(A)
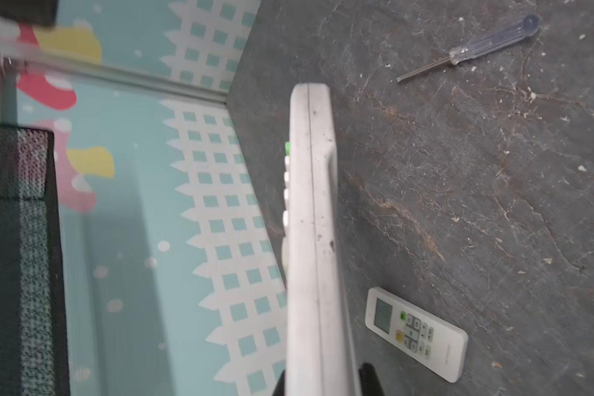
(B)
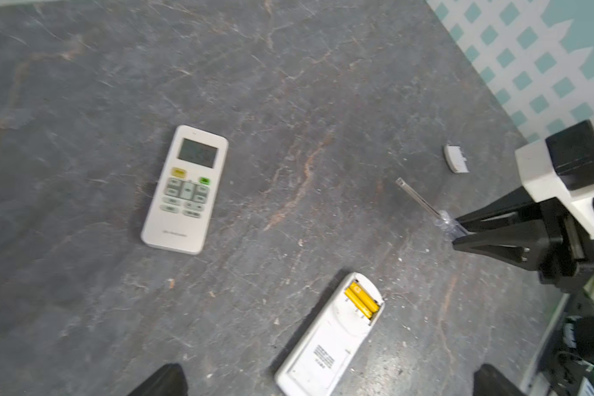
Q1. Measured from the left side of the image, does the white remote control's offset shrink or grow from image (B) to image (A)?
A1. grow

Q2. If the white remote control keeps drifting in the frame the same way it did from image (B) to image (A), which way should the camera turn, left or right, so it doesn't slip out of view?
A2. right

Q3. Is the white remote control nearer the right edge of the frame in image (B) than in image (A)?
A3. no

